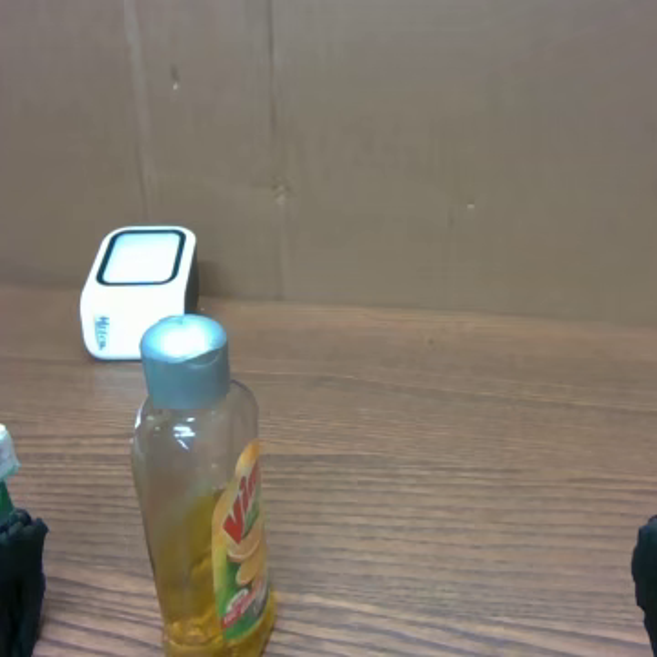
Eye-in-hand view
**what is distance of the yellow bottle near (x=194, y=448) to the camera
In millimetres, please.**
about 215 millimeters

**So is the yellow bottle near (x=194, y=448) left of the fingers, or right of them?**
left

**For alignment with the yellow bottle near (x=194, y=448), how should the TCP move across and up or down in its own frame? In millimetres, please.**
left: 58 millimeters, then down: 59 millimeters

